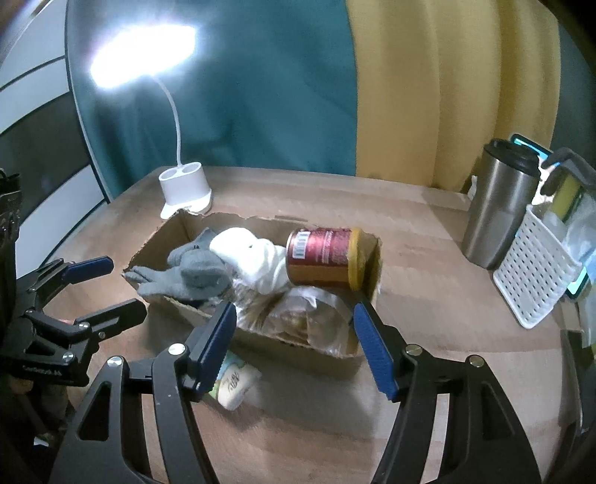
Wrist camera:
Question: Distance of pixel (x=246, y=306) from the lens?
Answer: 20.4 cm

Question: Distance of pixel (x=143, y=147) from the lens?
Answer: 55.3 cm

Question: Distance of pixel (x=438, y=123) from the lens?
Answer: 28.7 cm

